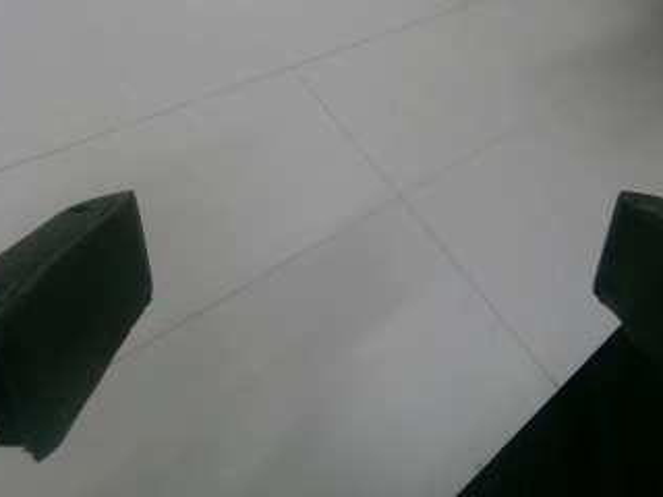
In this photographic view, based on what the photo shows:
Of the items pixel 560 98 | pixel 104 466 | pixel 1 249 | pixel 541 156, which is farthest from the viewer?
pixel 560 98

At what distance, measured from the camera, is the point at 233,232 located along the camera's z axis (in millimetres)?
187

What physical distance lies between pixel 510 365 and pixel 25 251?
0.177 m

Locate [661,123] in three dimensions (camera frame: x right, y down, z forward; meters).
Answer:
(0.211, -0.080, 0.278)

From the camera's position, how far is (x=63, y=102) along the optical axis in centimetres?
19.9

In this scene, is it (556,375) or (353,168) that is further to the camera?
(353,168)

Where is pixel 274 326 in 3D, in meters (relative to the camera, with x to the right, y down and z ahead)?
(-0.022, 0.030, 0.173)

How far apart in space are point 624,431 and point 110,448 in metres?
0.198

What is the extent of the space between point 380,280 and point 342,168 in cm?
5.8

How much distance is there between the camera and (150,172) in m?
0.192

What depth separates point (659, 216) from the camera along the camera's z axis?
71 millimetres

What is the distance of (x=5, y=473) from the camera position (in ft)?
0.447

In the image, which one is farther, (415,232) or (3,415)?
(415,232)

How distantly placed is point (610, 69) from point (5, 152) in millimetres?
345

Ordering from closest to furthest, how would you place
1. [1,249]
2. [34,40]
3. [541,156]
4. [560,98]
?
[1,249]
[34,40]
[541,156]
[560,98]

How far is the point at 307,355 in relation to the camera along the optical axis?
0.171m

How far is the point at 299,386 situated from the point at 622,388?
0.142 m

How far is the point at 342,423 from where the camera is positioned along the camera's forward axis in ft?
0.531

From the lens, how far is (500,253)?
21.0cm

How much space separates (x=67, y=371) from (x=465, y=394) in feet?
0.490

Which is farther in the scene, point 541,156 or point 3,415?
point 541,156

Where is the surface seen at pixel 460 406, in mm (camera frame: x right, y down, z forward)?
(51, 62, 173)

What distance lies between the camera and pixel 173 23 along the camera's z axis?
0.232 m
